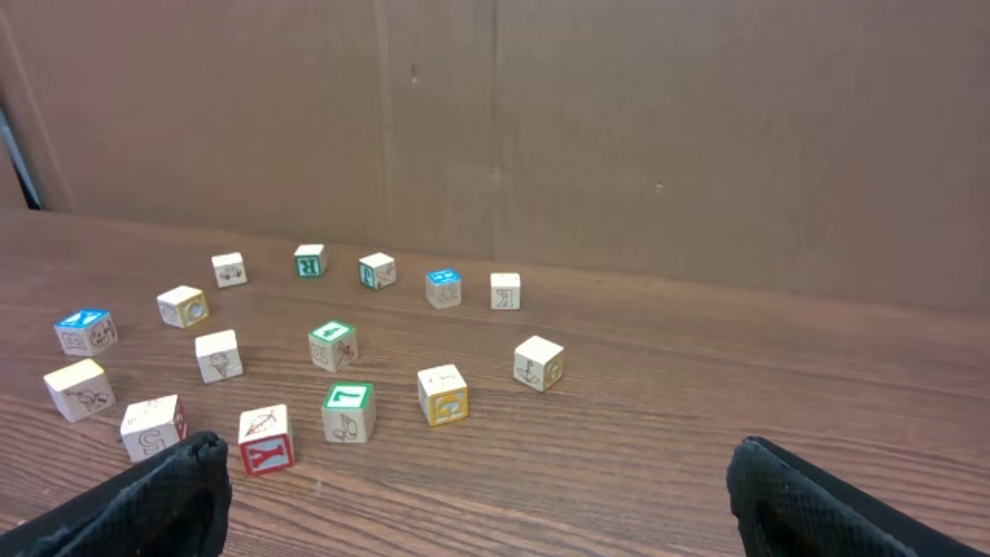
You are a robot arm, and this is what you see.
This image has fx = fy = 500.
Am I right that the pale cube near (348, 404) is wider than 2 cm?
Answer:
Yes
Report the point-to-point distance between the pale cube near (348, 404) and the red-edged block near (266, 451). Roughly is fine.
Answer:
That's roughly 6 cm.
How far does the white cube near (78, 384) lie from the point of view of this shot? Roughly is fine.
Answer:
That's 37 cm.
